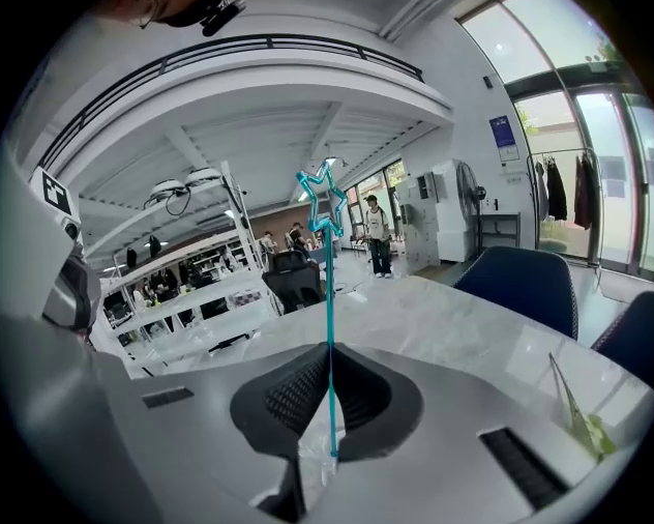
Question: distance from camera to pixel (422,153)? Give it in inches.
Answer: The depth is 116.2 in.

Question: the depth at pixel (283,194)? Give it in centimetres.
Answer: I'd estimate 536.2 cm.

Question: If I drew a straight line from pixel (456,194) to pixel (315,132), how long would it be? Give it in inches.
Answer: Roughly 114.8 in.

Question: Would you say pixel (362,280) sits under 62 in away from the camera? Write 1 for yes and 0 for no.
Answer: 0

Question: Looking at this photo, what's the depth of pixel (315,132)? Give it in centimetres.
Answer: The depth is 248.8 cm.

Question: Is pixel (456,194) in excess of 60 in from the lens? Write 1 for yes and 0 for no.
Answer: 1

